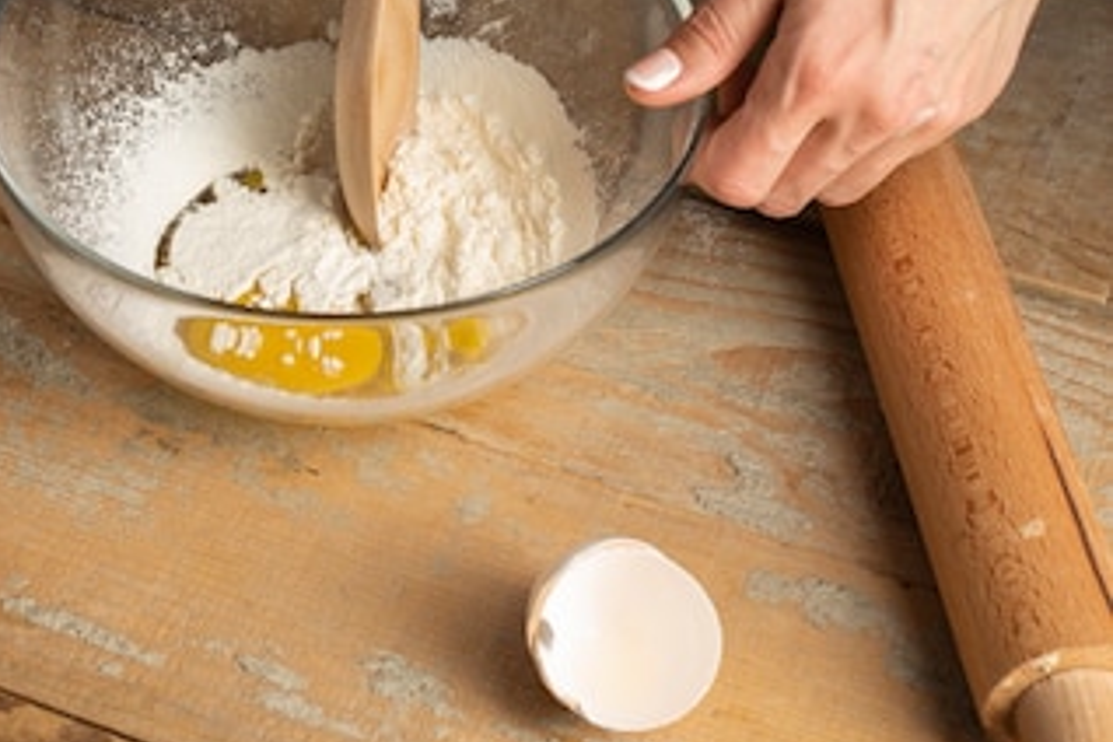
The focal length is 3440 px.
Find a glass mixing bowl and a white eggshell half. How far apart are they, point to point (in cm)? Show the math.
Glass mixing bowl: at (260, 12), depth: about 98.5 cm
White eggshell half: at (624, 635), depth: about 81.9 cm
Offset across the image: about 17.5 cm
Depth offset = 98.5 - 81.9 = 16.6 cm
Straight-line distance = sqrt(offset across the image^2 + depth offset^2) = sqrt(17.5^2 + 16.6^2) = 24.1 cm
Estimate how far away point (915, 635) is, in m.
0.83
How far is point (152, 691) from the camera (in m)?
0.82
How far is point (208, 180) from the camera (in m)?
0.94
